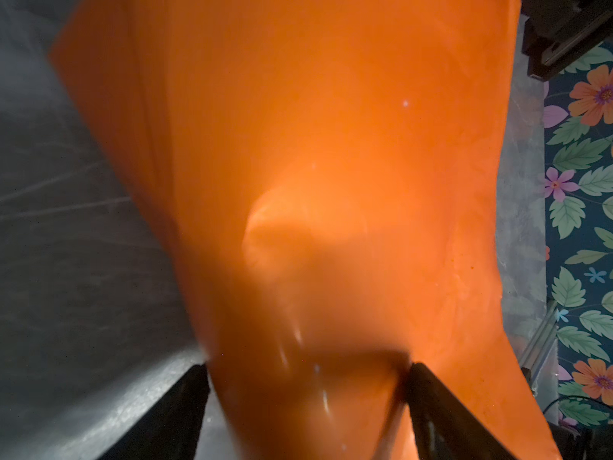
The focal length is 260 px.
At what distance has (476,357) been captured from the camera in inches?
4.52

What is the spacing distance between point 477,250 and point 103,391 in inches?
6.31

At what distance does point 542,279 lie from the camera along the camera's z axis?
48.6 cm

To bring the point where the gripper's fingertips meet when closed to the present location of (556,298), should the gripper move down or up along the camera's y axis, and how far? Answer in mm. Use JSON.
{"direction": "down", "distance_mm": 82}

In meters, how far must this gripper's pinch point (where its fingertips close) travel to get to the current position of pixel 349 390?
0.025

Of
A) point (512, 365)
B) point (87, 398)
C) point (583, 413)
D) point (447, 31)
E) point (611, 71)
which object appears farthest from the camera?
point (583, 413)

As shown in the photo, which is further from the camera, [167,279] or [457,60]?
[167,279]

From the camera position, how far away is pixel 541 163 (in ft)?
1.474

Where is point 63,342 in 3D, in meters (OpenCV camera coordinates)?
(-0.087, 0.038, 0.092)

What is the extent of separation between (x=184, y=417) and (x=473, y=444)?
0.241 feet

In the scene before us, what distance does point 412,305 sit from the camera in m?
0.086

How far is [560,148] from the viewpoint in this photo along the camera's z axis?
48.0 centimetres

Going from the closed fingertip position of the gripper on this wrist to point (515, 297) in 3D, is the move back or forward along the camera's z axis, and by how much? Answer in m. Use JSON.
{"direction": "forward", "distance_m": 0.289}

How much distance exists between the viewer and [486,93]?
0.280ft

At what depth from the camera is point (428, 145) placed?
75mm

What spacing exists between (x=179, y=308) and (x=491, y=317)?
146mm

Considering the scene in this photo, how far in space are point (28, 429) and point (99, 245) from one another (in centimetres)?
6.2

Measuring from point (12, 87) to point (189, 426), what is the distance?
0.113 meters

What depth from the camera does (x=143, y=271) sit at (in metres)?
0.106

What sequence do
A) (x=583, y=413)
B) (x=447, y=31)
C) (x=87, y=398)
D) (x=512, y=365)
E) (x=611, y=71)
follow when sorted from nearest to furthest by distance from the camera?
(x=447, y=31) → (x=87, y=398) → (x=512, y=365) → (x=611, y=71) → (x=583, y=413)

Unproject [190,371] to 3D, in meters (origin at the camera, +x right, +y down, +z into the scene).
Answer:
(-0.037, 0.042, 0.082)

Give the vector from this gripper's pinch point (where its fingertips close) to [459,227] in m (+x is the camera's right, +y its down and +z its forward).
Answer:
(0.058, -0.053, 0.003)

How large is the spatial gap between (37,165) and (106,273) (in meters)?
0.040

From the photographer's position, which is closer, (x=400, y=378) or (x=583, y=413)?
(x=400, y=378)

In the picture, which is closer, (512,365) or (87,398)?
(87,398)

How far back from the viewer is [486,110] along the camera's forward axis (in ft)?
0.291

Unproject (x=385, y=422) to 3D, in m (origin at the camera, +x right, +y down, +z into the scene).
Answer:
(0.025, 0.057, 0.081)
